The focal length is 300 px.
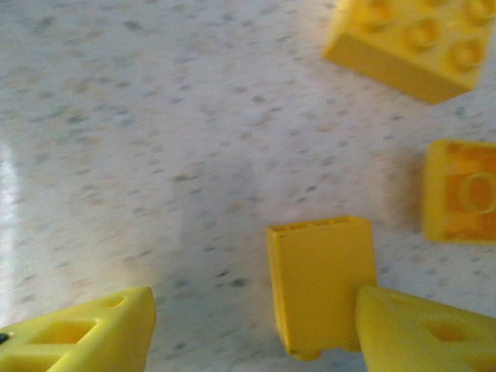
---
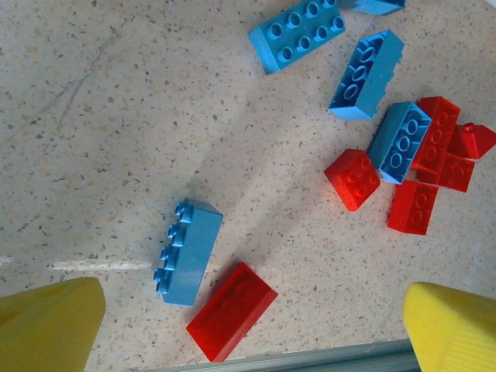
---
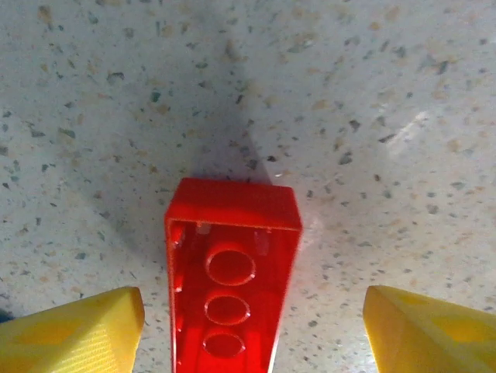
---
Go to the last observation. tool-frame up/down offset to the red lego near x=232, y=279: up by 1.6 centimetres
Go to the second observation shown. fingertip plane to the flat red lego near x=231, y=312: 8.2 centimetres
